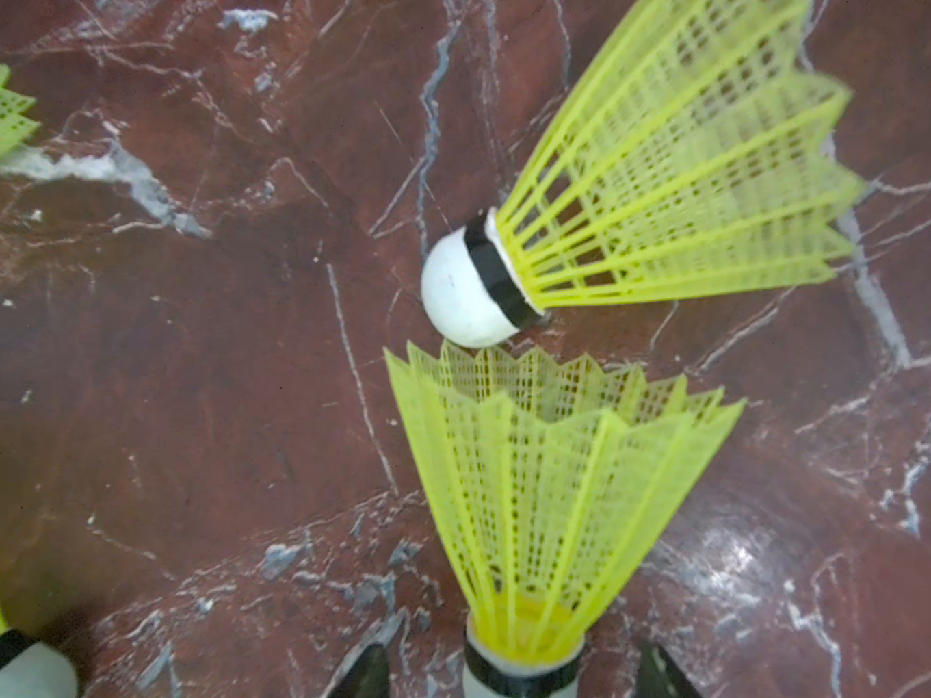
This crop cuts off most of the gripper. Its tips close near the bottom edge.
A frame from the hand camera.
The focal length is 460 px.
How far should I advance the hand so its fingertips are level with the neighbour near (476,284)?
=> 36 millimetres
